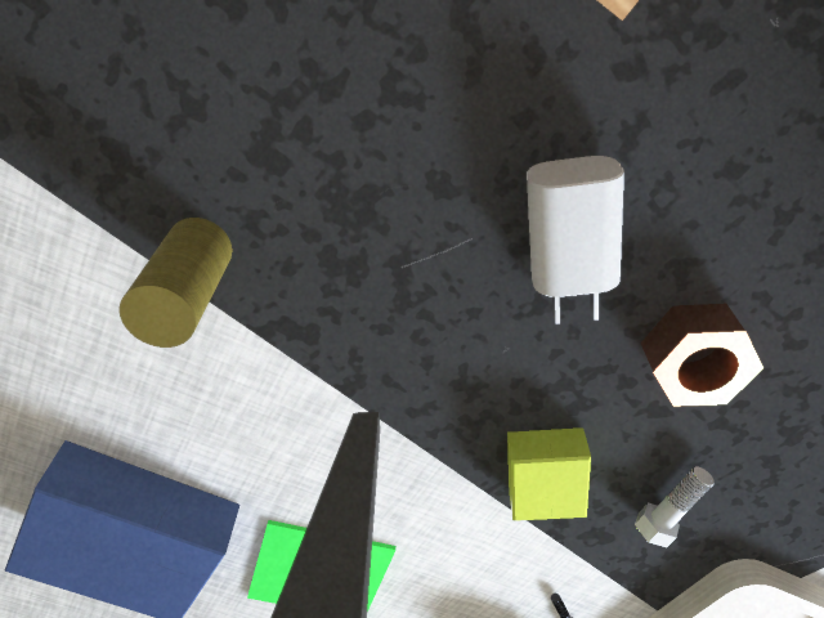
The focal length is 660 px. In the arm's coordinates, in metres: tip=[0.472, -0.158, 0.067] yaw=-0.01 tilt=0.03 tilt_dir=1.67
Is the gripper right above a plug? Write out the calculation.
Plug: pixel (576, 228)
Spot straight below the gripper: (564, 242)
Offset right in the image ≈ 0.003 m
Offset up in the image ≈ 0.004 m
Image right, in the arm's axes = (cos(yaw), sin(yaw)) = (cos(-0.01), sin(-0.01)) = (1.000, -0.010)
Image up, in the arm's axes = (-sin(yaw), cos(yaw)) = (0.010, 1.000)
Move = offset right · image right + offset up · image up = 0.003 · (1.000, -0.010) + 0.004 · (0.010, 1.000) = (0.003, 0.004) m
Target = tip + move = (0.472, -0.158) + (0.003, 0.004) = (0.475, -0.154) m
Length of the move = √(0.003² + 0.004²) = 0.005 m
Lined up (within 0.02 m)? 0.005 < 0.02, so yes
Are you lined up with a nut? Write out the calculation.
Nut: pixel (708, 371)
Spot straight below the gripper: (564, 242)
Offset right in the image ≈ 0.060 m
Offset up in the image ≈ -0.060 m
Image right, in the arm's axes = (cos(yaw), sin(yaw)) = (cos(-0.01), sin(-0.01)) = (1.000, -0.010)
Image up, in the arm's axes = (-sin(yaw), cos(yaw)) = (0.010, 1.000)
Move = offset right · image right + offset up · image up = 0.060 · (1.000, -0.010) + (-0.060) · (0.010, 1.000) = (0.059, -0.061) m
Target = tip + move = (0.472, -0.158) + (0.059, -0.061) = (0.531, -0.219) m
Length of the move = √(0.059² + (-0.061)²) = 0.085 m
Lined up (within 0.02 m)? 0.085 ≥ 0.02, so no
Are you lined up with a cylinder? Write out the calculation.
Cylinder: pixel (177, 283)
Spot straight below the gripper: (564, 242)
Offset right in the image ≈ -0.111 m
Offset up in the image ≈ -0.001 m
Image right, in the arm's axes = (cos(yaw), sin(yaw)) = (cos(-0.01), sin(-0.01)) = (1.000, -0.010)
Image up, in the arm's axes = (-sin(yaw), cos(yaw)) = (0.010, 1.000)
Move = offset right · image right + offset up · image up = -0.111 · (1.000, -0.010) + (-0.001) · (0.010, 1.000) = (-0.111, 0.000) m
Target = tip + move = (0.472, -0.158) + (-0.111, 0.000) = (0.361, -0.158) m
Length of the move = √((-0.111)² + 0.000²) = 0.111 m
Lined up (within 0.02 m)? 0.111 ≥ 0.02, so no
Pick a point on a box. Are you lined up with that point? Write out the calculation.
Box: pixel (121, 533)
Spot straight below the gripper: (564, 242)
Offset right in the image ≈ -0.167 m
Offset up in the image ≈ -0.126 m
Image right, in the arm's axes = (cos(yaw), sin(yaw)) = (cos(-0.01), sin(-0.01)) = (1.000, -0.010)
Image up, in the arm's axes = (-sin(yaw), cos(yaw)) = (0.010, 1.000)
Move = offset right · image right + offset up · image up = -0.167 · (1.000, -0.010) + (-0.126) · (0.010, 1.000) = (-0.168, -0.124) m
Target = tip + move = (0.472, -0.158) + (-0.168, -0.124) = (0.304, -0.282) m
Length of the move = √((-0.168)² + (-0.124)²) = 0.209 m
Lined up (within 0.02 m)? 0.209 ≥ 0.02, so no
